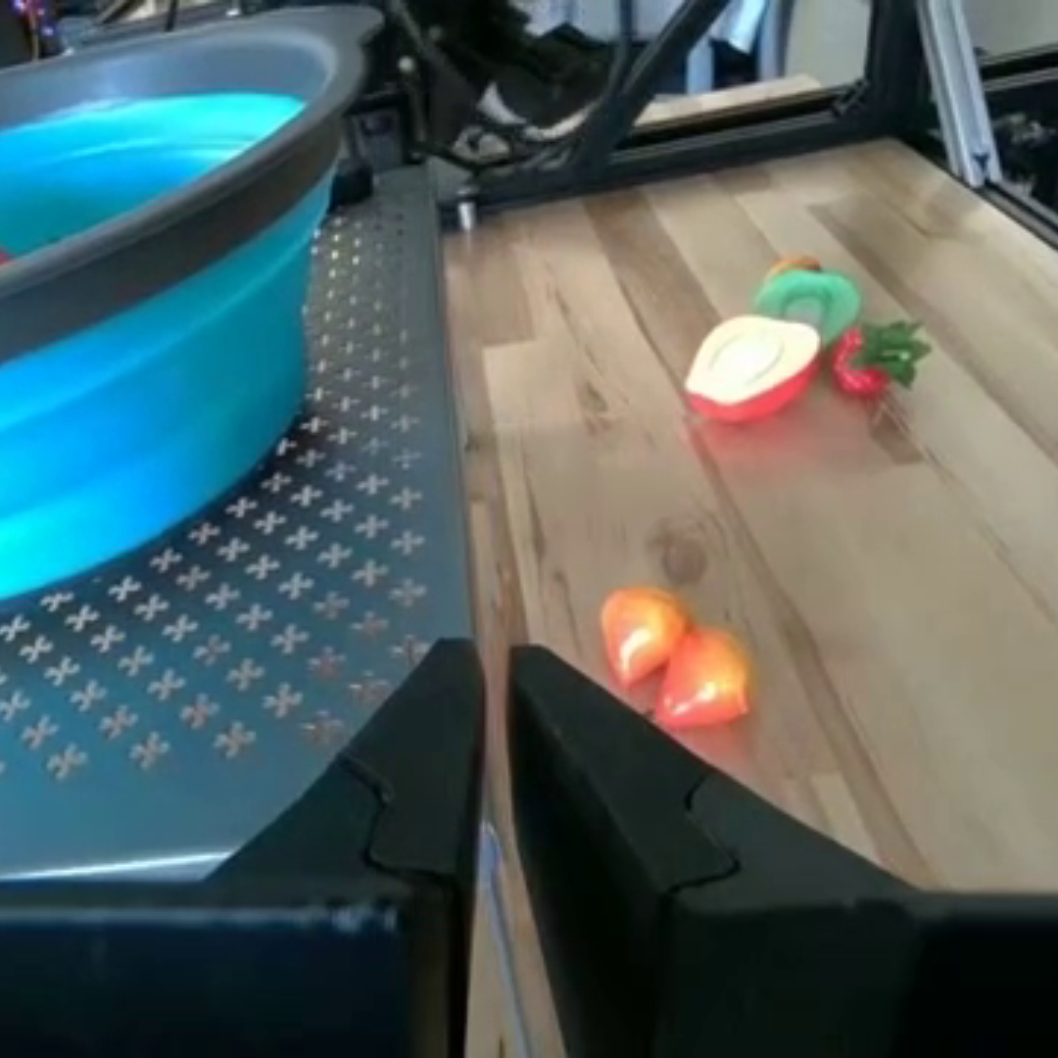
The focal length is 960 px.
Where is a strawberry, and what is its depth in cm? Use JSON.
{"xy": [877, 351], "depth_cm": 43.2}
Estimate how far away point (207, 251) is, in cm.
16.2
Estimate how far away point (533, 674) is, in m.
0.10
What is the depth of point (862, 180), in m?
0.64
